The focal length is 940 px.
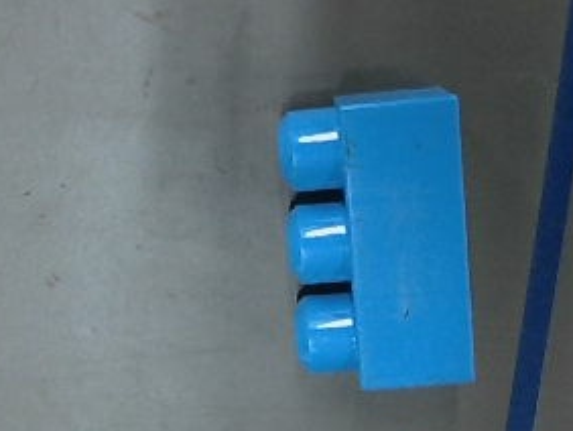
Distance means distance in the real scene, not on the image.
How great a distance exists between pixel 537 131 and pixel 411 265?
0.225 feet

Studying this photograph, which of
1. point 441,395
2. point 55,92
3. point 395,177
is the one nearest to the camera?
point 395,177

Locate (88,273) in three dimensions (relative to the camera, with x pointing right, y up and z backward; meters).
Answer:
(-0.070, -0.020, -0.332)

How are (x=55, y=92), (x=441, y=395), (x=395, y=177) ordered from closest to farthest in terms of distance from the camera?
(x=395, y=177)
(x=55, y=92)
(x=441, y=395)

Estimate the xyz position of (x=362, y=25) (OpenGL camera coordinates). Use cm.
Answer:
(2.6, 6.4, -31.6)

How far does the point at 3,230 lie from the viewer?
32.8 cm

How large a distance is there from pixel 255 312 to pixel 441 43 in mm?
114

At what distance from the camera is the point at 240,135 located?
1.060ft

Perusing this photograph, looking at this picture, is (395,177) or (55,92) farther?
(55,92)

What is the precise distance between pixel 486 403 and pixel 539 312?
0.039 metres

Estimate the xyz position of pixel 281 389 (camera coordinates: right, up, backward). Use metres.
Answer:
(-0.002, -0.063, -0.344)

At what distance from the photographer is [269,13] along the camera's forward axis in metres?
0.314

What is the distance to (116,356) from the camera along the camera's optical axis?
33.9cm

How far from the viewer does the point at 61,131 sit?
0.321 meters

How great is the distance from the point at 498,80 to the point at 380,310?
89mm

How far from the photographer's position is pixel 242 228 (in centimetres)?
33.0

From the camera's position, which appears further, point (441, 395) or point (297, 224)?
point (441, 395)

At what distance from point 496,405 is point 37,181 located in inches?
7.19

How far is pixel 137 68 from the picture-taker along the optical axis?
317 mm

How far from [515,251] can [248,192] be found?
0.315 feet

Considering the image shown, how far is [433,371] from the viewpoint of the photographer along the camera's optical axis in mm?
310

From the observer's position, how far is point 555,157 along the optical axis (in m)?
0.328
